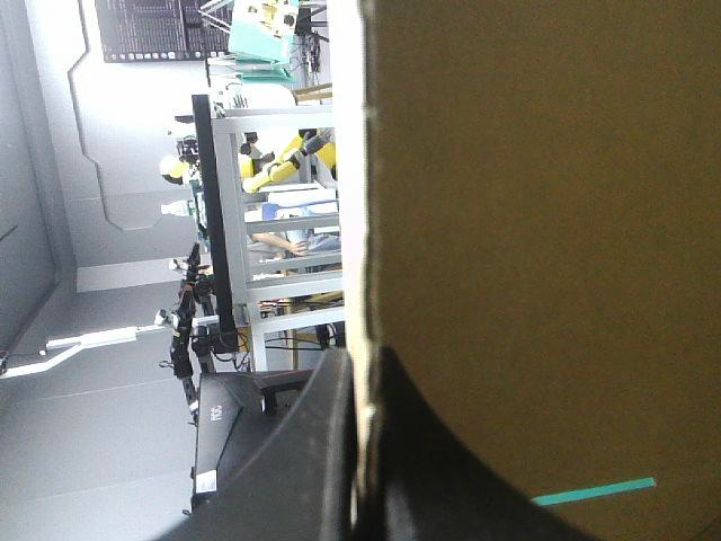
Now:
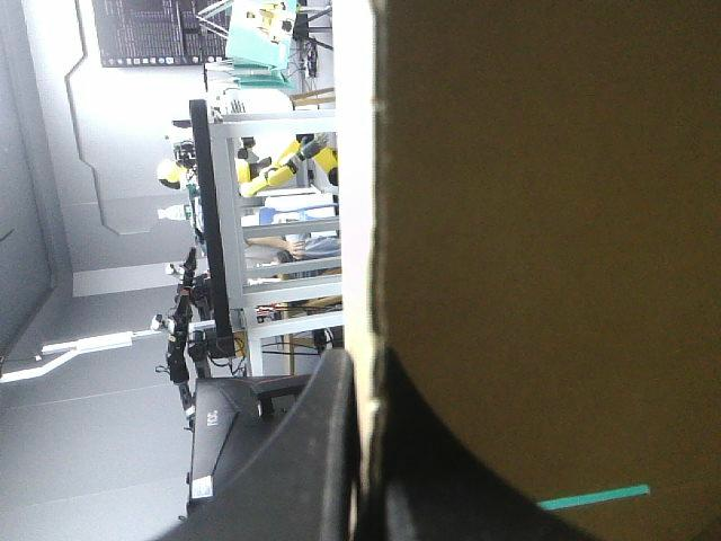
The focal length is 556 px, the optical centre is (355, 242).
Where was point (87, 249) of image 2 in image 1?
[91, 245]
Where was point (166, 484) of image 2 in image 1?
[170, 478]
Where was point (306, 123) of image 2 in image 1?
[309, 118]
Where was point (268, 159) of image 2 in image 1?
[271, 154]
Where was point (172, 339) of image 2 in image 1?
[176, 335]
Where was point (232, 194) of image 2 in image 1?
[235, 189]
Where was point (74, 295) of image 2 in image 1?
[78, 291]
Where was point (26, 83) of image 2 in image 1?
[29, 79]
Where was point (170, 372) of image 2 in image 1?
[174, 367]
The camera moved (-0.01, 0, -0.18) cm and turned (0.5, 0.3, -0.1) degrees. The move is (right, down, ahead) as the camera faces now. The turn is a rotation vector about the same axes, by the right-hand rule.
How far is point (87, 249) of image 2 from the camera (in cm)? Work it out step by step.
Match in image 1: (91, 245)
Lens distortion: small
With the camera's turn undone = (91, 245) rotated by (-0.5, -0.3, 0.1) degrees = (87, 249)
Shift in x = 87 - 87 = 0 px, too small to triangulate
Depth ~ 525.7 cm
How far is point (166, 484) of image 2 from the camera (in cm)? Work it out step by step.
Match in image 1: (170, 478)
Lens distortion: small
With the camera's turn undone = (170, 478) rotated by (-0.5, -0.3, 0.1) degrees = (166, 484)
Shift in x = 166 - 166 = 0 px, too small to triangulate
Depth ~ 336.2 cm
